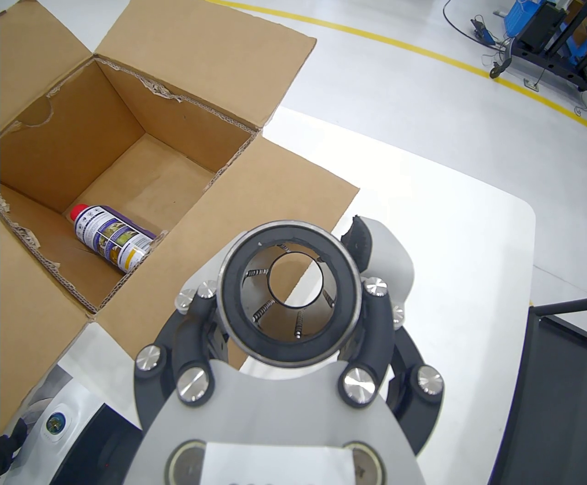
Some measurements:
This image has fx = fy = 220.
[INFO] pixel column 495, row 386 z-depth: 0.281 m.
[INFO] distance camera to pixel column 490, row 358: 0.294 m.
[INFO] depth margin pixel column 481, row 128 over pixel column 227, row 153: 0.947 m.
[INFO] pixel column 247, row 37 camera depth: 0.243 m.
